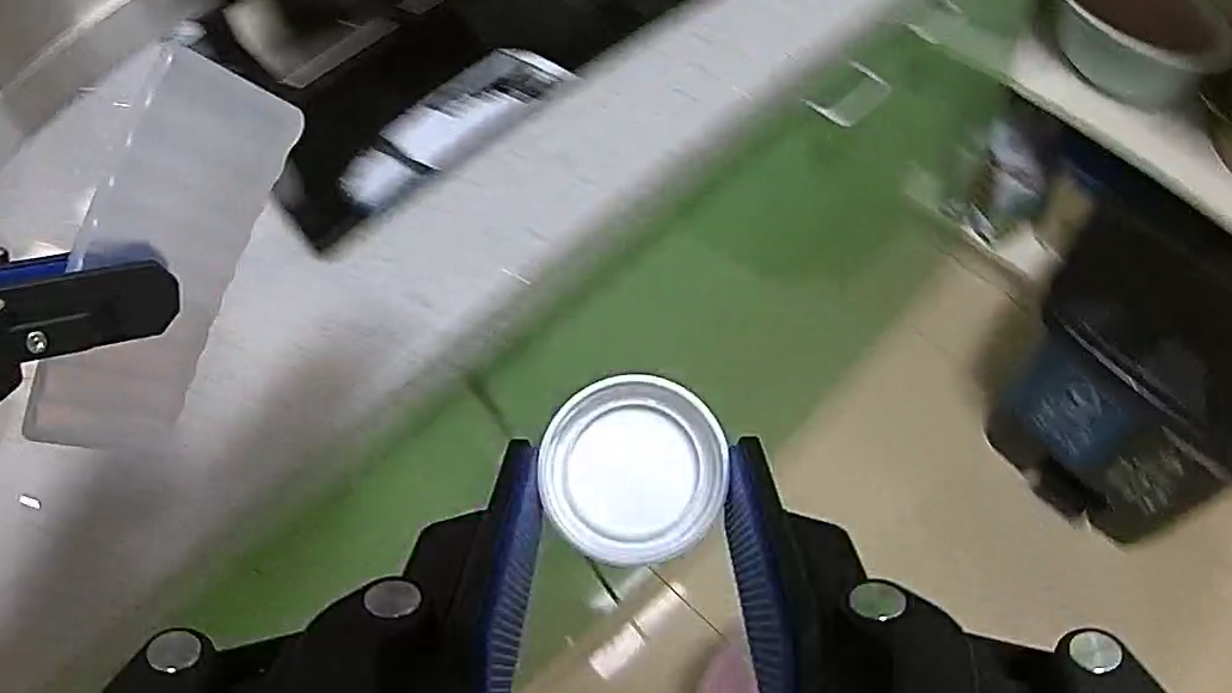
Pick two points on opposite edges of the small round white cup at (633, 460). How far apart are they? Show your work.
True span ~ 3.2 cm
Edge pixels: (633, 374), (633, 568)
Apparent span = 568 - 374 = 194 px
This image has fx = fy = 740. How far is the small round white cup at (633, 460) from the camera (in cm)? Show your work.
Distance = focal length * true span / apparent span = 740 * 3.2 / 194 = 12.2 cm
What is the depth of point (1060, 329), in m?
0.756
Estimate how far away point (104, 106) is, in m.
0.546
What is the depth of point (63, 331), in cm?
12.3
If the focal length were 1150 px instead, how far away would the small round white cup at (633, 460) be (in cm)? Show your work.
Distance = focal length * true span / apparent span = 1150 * 3.2 / 194 = 19.0 cm
